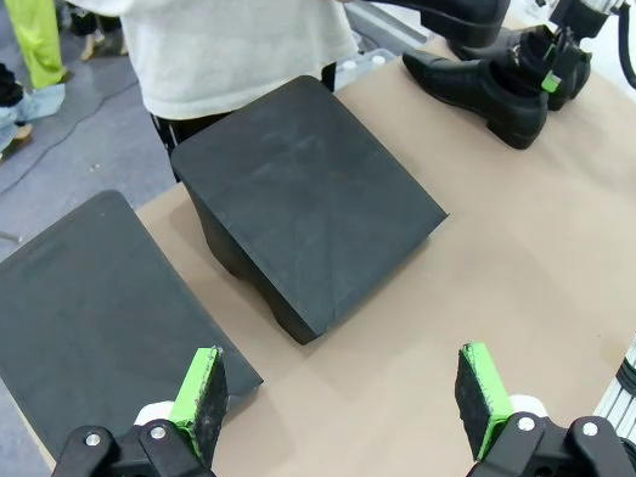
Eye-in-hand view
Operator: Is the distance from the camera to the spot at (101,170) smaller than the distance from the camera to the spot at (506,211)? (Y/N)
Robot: N
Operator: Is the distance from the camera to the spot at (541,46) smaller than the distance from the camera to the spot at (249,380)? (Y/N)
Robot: N
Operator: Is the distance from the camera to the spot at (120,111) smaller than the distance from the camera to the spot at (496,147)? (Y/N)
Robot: N
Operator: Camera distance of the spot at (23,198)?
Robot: 1.649 metres
